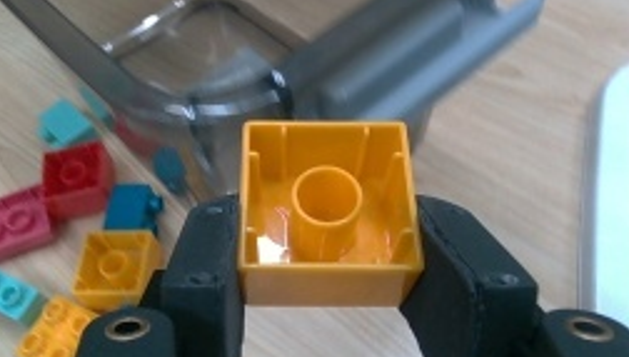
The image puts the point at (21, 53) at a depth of 35.4 cm.
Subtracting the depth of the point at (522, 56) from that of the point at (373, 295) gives -22.7 cm.
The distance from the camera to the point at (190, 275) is 7.4 cm.
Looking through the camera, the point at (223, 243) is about 8.4 cm away.
